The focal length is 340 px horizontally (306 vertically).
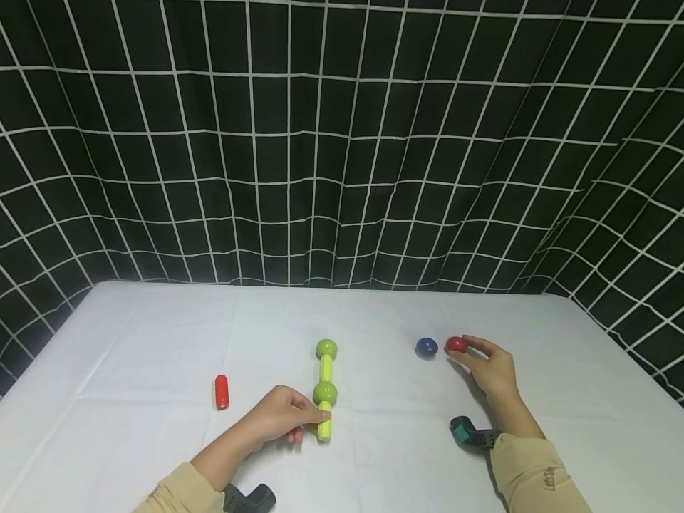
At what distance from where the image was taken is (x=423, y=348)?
1.915ft

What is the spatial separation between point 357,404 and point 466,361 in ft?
0.613

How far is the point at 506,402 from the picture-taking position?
473 millimetres

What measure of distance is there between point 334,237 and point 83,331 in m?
0.470

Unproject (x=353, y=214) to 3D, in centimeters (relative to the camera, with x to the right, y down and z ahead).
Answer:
(1.9, -8.2, 60.6)

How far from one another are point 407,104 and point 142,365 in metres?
0.589

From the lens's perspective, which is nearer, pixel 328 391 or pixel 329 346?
pixel 328 391

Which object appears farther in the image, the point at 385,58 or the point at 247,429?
the point at 385,58

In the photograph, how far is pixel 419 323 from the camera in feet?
2.166

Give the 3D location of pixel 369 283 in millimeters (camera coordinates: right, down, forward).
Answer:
(58, 64, 742)

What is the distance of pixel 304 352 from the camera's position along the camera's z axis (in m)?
0.560

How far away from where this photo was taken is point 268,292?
66.9 centimetres

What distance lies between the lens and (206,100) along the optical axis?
454 mm

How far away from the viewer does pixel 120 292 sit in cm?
61.9

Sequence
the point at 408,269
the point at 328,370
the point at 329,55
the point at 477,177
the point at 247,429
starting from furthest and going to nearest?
the point at 408,269 > the point at 477,177 > the point at 328,370 > the point at 329,55 > the point at 247,429

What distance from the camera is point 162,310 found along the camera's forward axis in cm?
58.8

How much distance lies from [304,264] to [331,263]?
0.056 m

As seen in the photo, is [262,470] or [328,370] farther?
[328,370]

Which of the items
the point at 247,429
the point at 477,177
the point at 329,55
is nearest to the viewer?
the point at 247,429

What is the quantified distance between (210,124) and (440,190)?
395mm

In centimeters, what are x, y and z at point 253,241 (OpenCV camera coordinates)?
(-17.3, -3.3, 65.1)

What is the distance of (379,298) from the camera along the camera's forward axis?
2.338 ft

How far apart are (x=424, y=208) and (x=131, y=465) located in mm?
606
